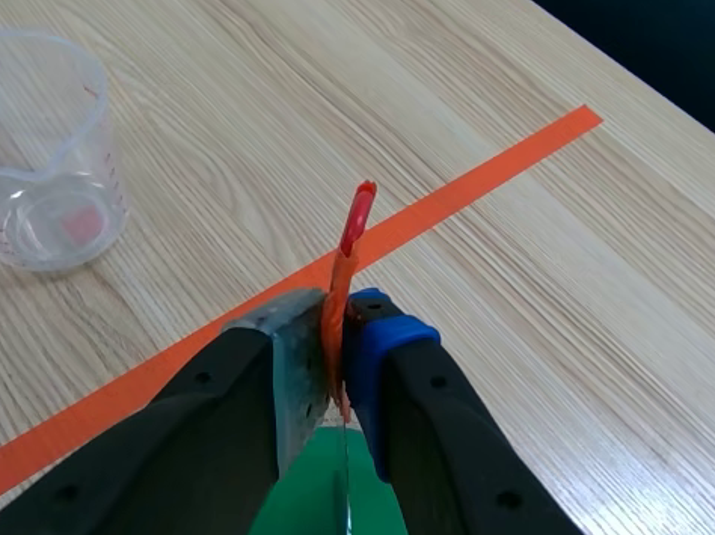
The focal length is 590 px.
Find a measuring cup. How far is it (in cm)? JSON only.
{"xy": [8, 139], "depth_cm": 34.3}
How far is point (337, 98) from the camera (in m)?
0.401
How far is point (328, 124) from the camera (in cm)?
38.8
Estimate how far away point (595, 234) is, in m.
0.366
